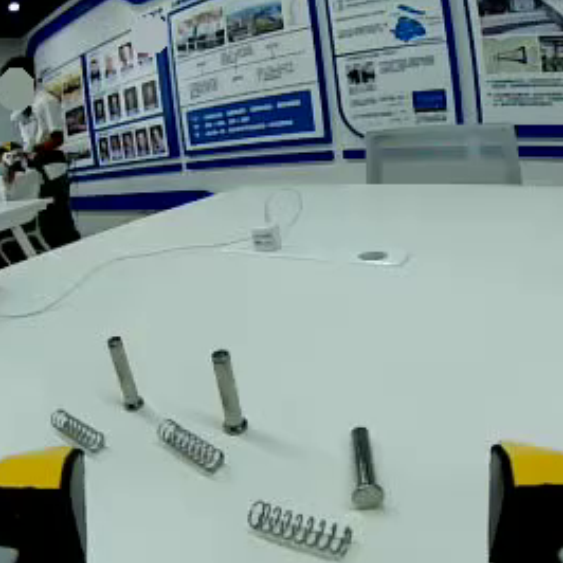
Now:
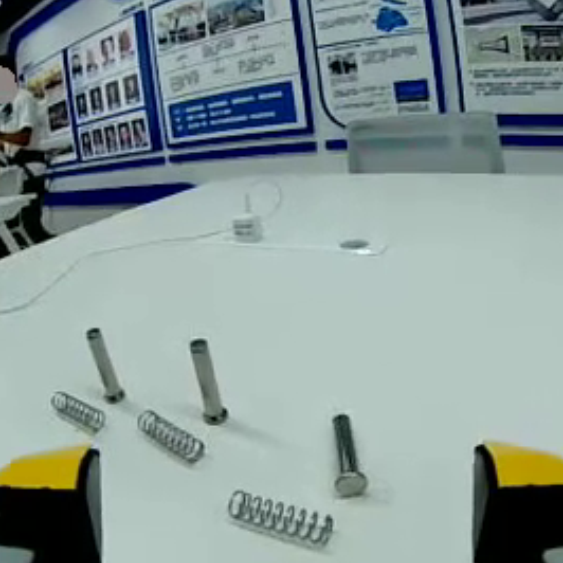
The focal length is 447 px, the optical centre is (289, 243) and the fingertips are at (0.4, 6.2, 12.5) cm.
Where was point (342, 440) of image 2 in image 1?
[360, 453]
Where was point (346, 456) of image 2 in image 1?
[363, 468]
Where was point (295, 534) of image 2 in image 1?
[314, 545]
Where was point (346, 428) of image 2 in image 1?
[364, 441]
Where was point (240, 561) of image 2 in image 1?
out of view
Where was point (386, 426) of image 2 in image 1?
[402, 436]
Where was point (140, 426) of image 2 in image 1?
[160, 435]
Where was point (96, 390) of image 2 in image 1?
[115, 398]
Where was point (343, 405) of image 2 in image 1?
[361, 418]
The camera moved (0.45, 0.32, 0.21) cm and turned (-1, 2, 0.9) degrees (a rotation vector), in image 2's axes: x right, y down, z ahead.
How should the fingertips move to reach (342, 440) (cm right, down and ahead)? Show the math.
In image 1: (360, 453)
Lens distortion: too large to triangulate
Depth ~ 22.5 cm
Right of the camera ~ 2.9 cm
Down from the camera ~ 10.7 cm
Offset = (right, down, depth) - fingertips = (2.9, 10.7, 22.5) - (0.4, 6.2, 12.5) = (2.5, 4.5, 10.0) cm
Would the fingertips close on that exact spot? no
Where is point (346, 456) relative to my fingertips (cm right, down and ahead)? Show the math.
In image 1: (363, 468)
Lens distortion: too large to triangulate
Depth ~ 21.4 cm
Right of the camera ~ 3.0 cm
Down from the camera ~ 11.1 cm
Offset = (right, down, depth) - fingertips = (3.0, 11.1, 21.4) - (0.4, 6.2, 12.5) = (2.6, 4.9, 8.9) cm
Would the fingertips close on that exact spot? no
